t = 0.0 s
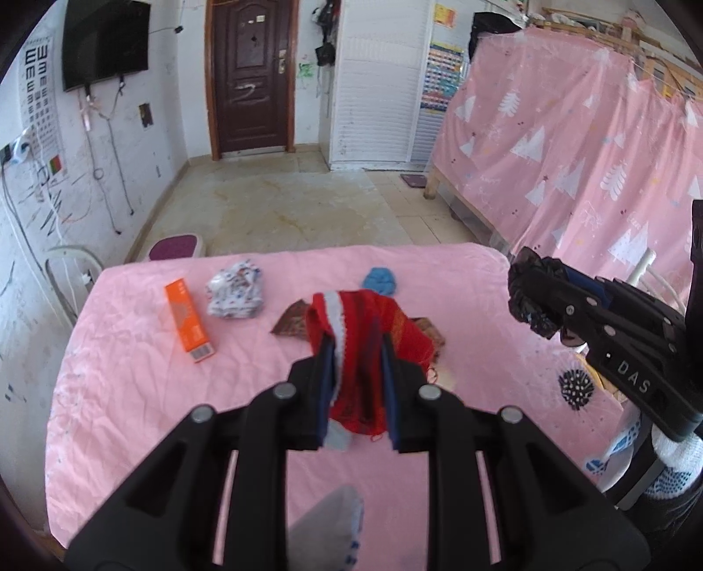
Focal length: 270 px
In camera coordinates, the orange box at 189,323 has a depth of 8 in.
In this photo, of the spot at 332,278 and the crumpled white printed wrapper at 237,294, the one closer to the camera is the crumpled white printed wrapper at 237,294.
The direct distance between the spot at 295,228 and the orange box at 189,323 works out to 59 in.
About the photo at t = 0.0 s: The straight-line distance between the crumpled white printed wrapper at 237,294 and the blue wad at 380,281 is 6 in.
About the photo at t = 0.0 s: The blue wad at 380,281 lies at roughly 11 in from the camera.
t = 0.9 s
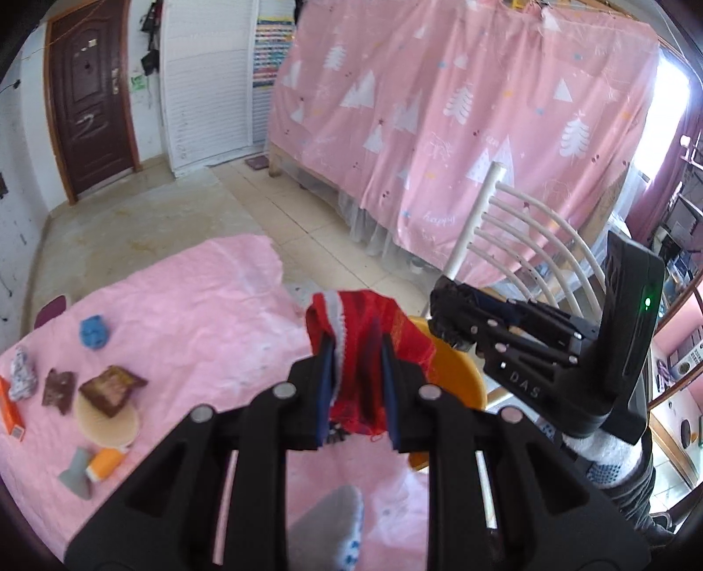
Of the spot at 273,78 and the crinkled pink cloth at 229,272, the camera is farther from the spot at 273,78.
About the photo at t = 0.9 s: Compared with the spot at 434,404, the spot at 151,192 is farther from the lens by 62 in.
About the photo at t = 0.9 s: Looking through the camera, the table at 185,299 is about 9 in away.
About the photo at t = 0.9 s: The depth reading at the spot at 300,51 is 49 in.
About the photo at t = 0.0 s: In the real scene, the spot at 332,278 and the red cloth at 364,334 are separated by 7 in, point to point.
